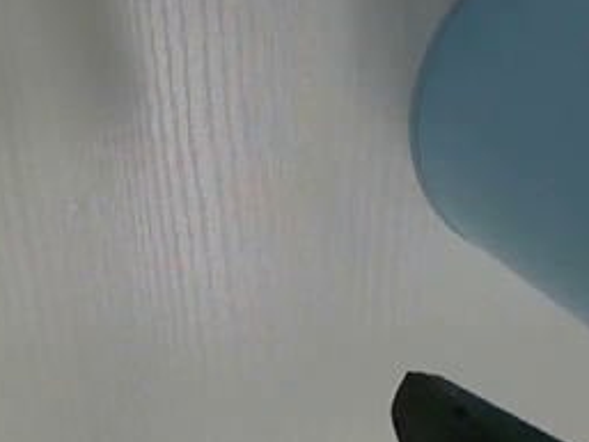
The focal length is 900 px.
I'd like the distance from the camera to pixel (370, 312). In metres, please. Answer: 0.305 m
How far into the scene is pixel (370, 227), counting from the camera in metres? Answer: 0.293 m
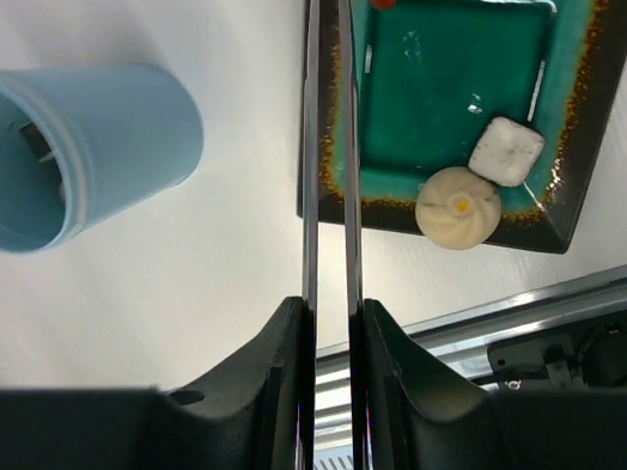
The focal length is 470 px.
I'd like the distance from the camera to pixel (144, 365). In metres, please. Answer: 0.514 m
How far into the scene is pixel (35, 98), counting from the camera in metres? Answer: 0.257 m
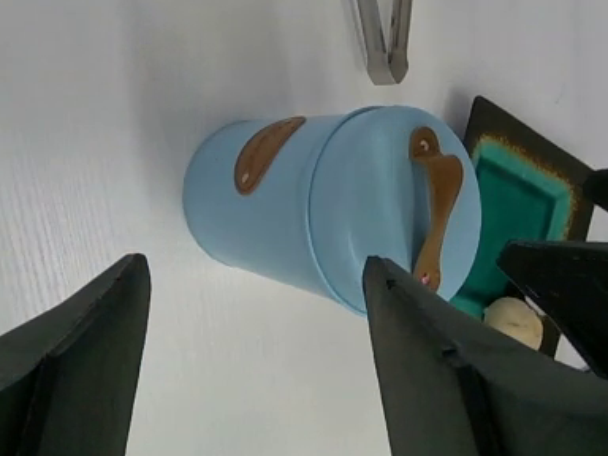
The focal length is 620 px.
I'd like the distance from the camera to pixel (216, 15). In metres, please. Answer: 0.410 m
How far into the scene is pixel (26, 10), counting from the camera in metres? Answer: 0.343 m
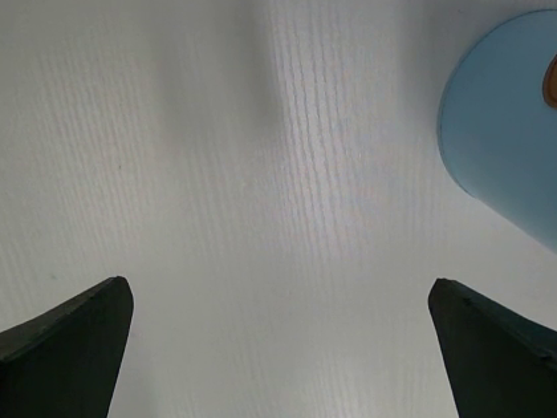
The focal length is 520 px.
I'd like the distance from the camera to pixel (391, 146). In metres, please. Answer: 0.272 m
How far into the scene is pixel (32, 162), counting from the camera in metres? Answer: 0.249 m
